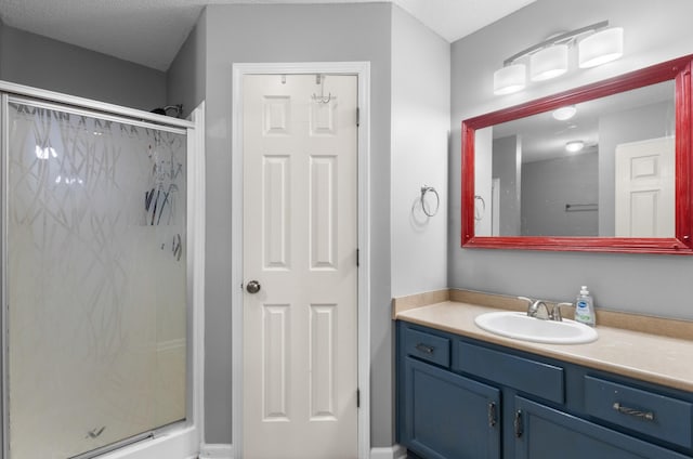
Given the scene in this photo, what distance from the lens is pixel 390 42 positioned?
5.87ft

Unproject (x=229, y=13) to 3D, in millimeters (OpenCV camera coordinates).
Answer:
(-637, -1171, 1804)

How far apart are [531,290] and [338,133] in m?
1.34

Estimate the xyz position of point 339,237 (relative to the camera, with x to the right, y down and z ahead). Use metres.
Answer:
(-0.04, 0.04, 1.79)

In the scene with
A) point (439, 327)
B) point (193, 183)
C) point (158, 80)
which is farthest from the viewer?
point (158, 80)

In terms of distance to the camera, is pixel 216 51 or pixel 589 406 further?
pixel 216 51

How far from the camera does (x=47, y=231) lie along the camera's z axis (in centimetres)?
154

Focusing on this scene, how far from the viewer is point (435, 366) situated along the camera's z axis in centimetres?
162

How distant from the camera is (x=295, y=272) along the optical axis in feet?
5.83

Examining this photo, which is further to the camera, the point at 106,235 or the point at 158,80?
the point at 158,80

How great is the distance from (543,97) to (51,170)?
8.06 ft

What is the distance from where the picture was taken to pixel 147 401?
180cm

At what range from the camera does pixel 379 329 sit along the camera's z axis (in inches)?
70.5

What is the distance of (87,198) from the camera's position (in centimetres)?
164

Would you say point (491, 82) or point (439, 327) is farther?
point (491, 82)

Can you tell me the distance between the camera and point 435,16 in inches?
75.1

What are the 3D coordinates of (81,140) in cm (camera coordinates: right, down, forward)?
(-129, -44, 162)

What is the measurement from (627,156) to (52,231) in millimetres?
2667

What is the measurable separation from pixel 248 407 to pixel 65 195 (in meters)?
1.39

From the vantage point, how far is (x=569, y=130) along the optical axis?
1.69 m

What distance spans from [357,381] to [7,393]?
1.56m

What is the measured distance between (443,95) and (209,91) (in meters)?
1.39

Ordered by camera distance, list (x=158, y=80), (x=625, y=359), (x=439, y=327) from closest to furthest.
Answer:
1. (x=625, y=359)
2. (x=439, y=327)
3. (x=158, y=80)
